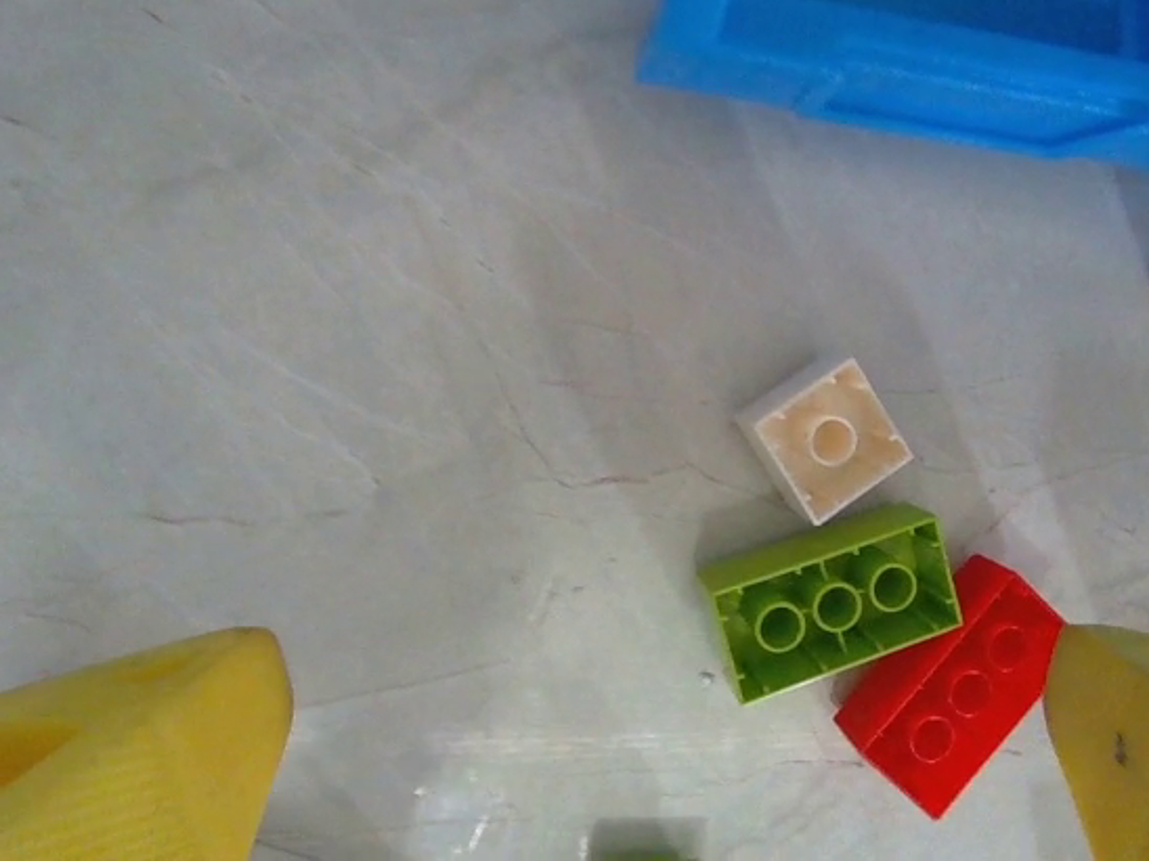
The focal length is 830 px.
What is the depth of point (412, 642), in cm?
21.5
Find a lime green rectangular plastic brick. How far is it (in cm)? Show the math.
Pixel: (854, 589)
Endpoints: (722, 636), (946, 559)
Size in pixels = sqrt((946 - 722)**2 + (636 - 559)**2) = 237 px
True size ~ 6.3 cm
Distance = focal length * true size / size in pixels = 830 * 6.3 / 237 = 22.1 cm
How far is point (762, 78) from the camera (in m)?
0.18
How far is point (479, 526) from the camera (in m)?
0.22
